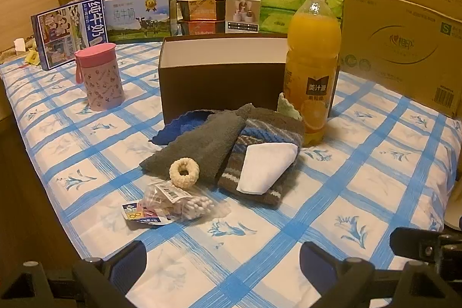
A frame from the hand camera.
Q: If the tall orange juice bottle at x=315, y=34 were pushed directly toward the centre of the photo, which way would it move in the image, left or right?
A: left
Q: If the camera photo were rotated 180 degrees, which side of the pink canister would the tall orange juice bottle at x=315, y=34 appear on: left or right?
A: left
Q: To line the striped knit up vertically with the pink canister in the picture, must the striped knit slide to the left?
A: yes
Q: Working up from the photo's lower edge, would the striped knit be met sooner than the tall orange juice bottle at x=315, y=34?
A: yes
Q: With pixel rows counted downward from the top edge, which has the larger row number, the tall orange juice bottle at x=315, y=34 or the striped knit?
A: the striped knit
